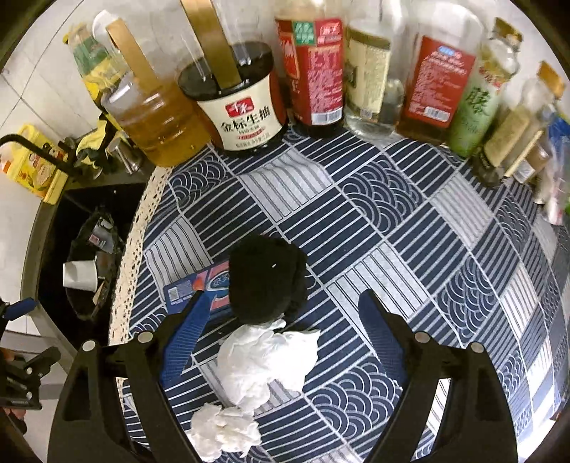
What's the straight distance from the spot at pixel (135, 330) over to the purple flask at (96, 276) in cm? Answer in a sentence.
I don't see the purple flask anywhere in the frame.
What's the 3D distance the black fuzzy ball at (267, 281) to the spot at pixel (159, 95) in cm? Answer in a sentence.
Going straight from the black fuzzy ball at (267, 281) to the spot at pixel (159, 95) covers 21.7 centimetres.
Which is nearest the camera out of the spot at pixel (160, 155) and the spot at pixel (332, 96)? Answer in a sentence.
Between the spot at pixel (160, 155) and the spot at pixel (332, 96), the lens is nearest to the spot at pixel (332, 96).
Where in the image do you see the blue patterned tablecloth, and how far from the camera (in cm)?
(409, 249), 18.3 centimetres
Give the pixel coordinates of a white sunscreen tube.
The camera can't see the white sunscreen tube from here.
